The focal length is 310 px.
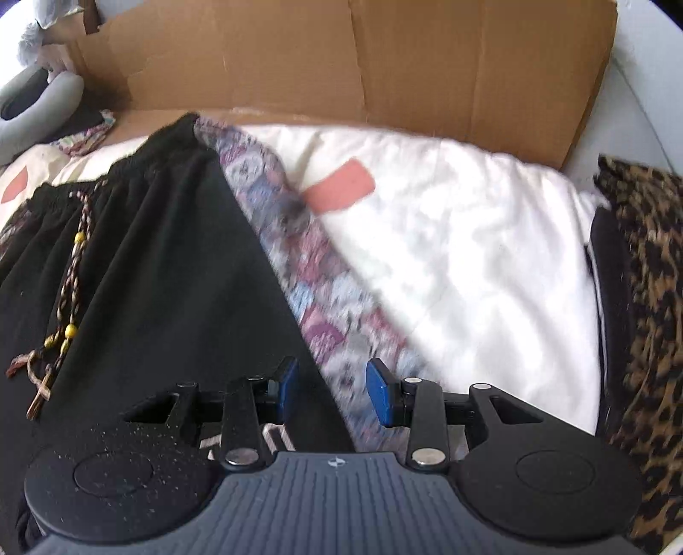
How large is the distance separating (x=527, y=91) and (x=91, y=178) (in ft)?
1.676

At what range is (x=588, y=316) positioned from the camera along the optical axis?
0.175 meters

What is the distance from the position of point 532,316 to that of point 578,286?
0.052 meters

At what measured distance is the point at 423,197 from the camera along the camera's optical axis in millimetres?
247

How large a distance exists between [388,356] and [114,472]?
0.161 meters

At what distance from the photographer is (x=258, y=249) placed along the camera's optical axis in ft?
0.738

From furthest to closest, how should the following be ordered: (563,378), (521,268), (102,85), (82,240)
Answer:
(102,85) > (82,240) > (521,268) > (563,378)

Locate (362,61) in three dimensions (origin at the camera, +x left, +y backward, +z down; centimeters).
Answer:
(-2.7, -26.8, -23.6)

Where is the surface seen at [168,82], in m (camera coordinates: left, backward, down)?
(0.298, -0.415, -0.365)

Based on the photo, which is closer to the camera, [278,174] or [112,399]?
[112,399]

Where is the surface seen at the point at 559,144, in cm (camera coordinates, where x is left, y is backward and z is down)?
(-21.7, -22.9, -14.1)

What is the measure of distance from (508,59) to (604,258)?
18.3cm

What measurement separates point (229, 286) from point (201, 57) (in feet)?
1.299

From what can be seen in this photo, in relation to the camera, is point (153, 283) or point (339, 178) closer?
point (153, 283)

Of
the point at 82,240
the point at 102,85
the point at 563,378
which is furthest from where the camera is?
the point at 102,85

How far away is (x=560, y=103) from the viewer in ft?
0.632

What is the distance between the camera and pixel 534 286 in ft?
0.647

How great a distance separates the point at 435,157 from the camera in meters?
0.269

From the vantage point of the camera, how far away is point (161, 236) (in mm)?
232

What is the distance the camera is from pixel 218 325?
0.658 ft

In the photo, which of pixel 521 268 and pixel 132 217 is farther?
pixel 132 217

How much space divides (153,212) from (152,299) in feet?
0.267

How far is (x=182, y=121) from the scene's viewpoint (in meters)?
0.283
